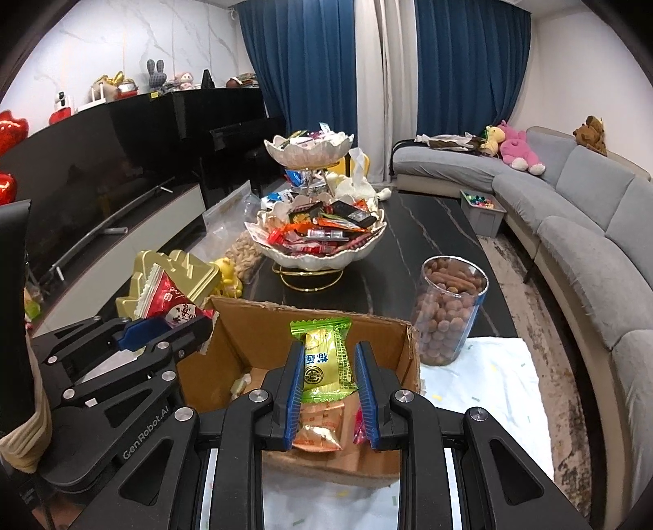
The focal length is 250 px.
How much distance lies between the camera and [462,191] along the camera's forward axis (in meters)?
1.55

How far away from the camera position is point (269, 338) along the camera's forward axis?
29.6cm

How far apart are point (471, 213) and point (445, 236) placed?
37.34 inches

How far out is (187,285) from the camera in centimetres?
35.4

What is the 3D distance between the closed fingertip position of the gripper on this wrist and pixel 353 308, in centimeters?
34.0

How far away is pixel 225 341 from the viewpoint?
309 mm

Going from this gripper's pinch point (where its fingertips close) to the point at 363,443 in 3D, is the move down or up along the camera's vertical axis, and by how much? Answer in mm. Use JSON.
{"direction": "down", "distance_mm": 163}

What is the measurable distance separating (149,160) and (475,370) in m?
1.94

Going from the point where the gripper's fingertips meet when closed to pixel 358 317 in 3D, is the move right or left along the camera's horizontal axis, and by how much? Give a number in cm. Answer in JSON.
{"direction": "right", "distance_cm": 2.6}

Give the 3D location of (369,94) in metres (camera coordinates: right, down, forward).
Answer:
(0.358, -1.720, 1.841)

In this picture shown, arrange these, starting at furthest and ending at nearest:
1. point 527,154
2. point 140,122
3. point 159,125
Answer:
point 527,154, point 159,125, point 140,122

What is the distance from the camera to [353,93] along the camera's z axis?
6.084ft

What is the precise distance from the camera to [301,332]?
4.75 inches

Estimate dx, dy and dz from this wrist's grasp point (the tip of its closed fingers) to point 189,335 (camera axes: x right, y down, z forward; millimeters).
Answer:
(-86, -4, 2)

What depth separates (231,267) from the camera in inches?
18.98

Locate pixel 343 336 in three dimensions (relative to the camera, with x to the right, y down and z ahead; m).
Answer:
(0.006, 0.027, 0.119)

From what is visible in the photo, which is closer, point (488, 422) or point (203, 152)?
point (488, 422)

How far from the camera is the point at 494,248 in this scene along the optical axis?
1.31m

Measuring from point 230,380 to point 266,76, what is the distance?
2.83 m

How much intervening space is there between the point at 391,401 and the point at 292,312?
0.19 meters

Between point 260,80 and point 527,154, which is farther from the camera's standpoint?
point 260,80

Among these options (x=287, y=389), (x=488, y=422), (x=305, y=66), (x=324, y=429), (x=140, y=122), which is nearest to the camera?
(x=488, y=422)

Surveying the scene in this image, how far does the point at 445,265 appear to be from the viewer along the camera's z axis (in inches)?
13.53

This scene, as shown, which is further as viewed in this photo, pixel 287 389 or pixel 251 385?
pixel 251 385

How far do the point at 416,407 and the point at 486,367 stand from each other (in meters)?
0.35

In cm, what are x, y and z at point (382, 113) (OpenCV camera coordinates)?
(48.6, -155.0, 193.6)

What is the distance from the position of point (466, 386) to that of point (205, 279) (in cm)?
44.7
